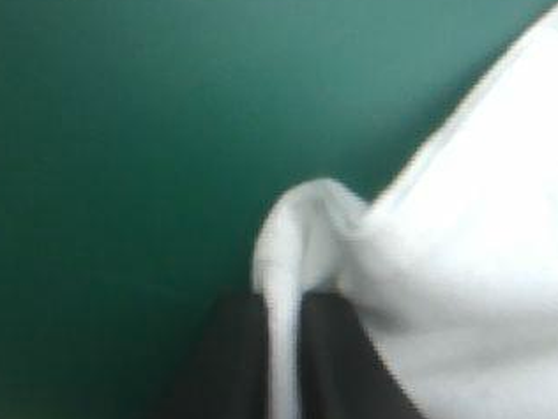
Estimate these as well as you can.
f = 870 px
camera to the surface at column 128, row 361 distance pls -> ~5.2 inches
Need depth of the surface at column 67, row 23 from the camera. -> ~5.0 inches
The surface at column 15, row 244 — depth? -> ~5.1 inches
What is the depth value of the surface at column 475, row 299? -> ~4.7 inches
what is distance of the surface at column 11, row 356 to the camera -> ~5.1 inches
